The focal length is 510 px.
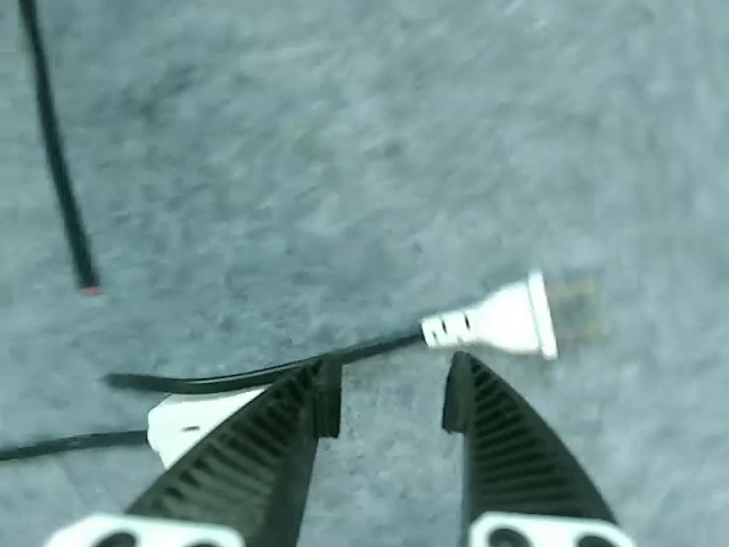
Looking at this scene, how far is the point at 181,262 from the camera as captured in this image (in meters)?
0.174

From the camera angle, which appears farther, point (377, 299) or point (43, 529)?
point (43, 529)

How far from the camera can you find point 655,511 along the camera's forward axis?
0.156 meters

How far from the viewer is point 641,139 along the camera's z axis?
140 mm

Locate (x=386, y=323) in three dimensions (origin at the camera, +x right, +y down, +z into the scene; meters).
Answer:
(0.002, 0.016, 0.163)

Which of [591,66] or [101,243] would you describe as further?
[101,243]

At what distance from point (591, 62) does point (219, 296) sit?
0.436ft

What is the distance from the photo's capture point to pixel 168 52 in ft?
0.532

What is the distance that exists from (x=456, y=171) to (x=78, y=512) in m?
0.194

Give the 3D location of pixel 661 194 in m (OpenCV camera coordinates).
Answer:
(0.077, -0.022, 0.141)

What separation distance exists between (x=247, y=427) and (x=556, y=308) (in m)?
0.096

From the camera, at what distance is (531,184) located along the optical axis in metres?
0.147

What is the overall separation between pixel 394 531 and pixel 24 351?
0.496ft

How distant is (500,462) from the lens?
0.091 metres

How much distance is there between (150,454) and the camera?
0.625 feet

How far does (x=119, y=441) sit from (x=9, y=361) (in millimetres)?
53

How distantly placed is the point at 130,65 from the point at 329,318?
0.103 m

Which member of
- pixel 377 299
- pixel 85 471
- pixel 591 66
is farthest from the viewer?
pixel 85 471

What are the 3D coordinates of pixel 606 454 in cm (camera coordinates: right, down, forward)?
(6.9, 5.4, 15.6)

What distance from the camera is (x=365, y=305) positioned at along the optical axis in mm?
163

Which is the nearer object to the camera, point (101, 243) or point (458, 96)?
point (458, 96)

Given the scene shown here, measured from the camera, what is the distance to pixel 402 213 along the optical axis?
0.511ft

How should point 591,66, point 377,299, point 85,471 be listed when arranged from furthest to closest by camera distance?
point 85,471 → point 377,299 → point 591,66
